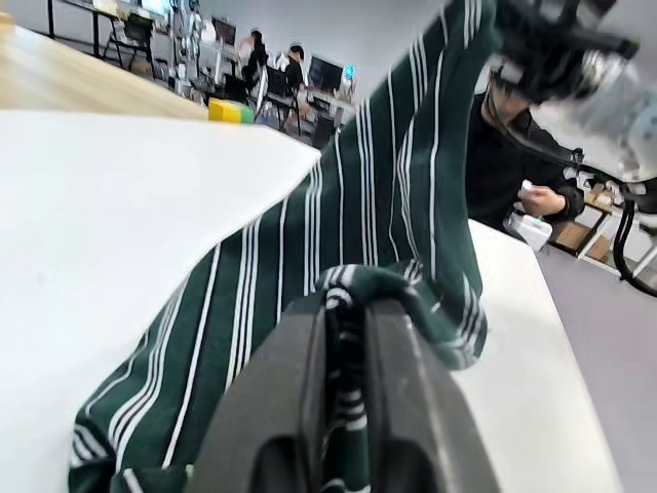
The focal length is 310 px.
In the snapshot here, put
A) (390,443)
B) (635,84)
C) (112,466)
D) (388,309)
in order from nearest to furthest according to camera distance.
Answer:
(390,443)
(388,309)
(112,466)
(635,84)

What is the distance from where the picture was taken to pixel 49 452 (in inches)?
4.84

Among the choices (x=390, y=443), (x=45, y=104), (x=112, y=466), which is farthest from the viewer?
(x=45, y=104)

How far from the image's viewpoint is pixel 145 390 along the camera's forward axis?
0.137m

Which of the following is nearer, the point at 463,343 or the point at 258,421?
the point at 258,421

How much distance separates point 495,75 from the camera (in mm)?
237

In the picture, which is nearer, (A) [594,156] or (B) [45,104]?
(A) [594,156]

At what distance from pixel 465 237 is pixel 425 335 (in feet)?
0.176

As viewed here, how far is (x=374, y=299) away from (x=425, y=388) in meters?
0.030

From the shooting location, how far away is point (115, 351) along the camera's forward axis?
16.4cm

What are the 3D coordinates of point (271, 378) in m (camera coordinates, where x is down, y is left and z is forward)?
(0.022, 0.013, 0.062)

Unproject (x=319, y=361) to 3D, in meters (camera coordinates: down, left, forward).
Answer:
(0.021, 0.003, 0.069)

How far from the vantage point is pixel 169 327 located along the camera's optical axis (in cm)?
15.8

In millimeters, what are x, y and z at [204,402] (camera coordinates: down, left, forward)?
(58, 57, 136)

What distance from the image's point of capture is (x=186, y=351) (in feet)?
0.489

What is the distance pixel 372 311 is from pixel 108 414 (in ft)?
0.403

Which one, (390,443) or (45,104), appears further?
(45,104)

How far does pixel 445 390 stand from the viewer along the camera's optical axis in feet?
0.192

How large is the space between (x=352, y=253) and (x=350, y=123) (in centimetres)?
6.9

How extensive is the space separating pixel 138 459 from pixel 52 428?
0.156 ft

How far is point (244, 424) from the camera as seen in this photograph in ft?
0.180

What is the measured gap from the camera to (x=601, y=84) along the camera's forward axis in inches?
9.18
